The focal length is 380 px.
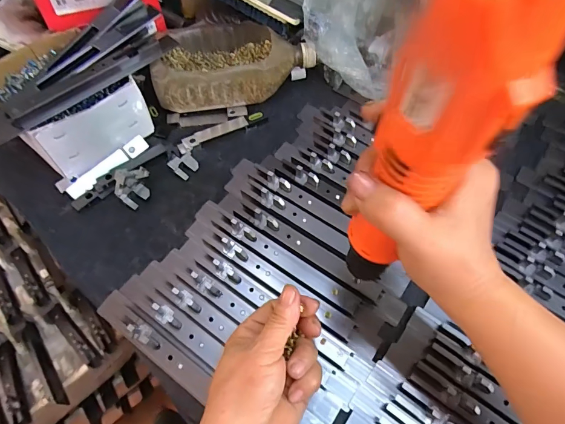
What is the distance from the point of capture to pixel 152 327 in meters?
0.333

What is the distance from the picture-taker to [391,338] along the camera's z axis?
341 millimetres

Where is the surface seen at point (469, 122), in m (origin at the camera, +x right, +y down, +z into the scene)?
(0.068, -0.033, 0.138)

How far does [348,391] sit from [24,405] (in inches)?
21.54

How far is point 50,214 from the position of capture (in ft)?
1.341

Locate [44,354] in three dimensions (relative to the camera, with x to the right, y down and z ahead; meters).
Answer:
(-0.408, 0.244, 0.647)

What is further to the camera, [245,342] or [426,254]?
[245,342]

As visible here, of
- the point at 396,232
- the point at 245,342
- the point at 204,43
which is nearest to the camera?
the point at 396,232

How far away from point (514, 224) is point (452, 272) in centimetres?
25.3

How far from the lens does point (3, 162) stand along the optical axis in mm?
424

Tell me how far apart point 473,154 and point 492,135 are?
0.033ft

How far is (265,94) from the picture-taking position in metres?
0.474

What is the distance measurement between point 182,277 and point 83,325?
1.497 feet

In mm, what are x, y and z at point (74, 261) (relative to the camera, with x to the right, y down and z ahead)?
(-211, 50, 381)

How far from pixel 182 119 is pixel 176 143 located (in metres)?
0.046

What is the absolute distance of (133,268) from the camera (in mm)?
374

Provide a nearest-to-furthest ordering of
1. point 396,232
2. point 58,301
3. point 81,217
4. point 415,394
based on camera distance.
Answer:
point 396,232 < point 415,394 < point 81,217 < point 58,301

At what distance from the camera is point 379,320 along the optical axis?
0.344m

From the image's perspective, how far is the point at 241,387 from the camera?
0.240 m

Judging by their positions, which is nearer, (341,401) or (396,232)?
(396,232)

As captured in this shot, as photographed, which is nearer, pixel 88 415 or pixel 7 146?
pixel 7 146

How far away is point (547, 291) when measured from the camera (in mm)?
340

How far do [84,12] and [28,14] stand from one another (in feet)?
0.498
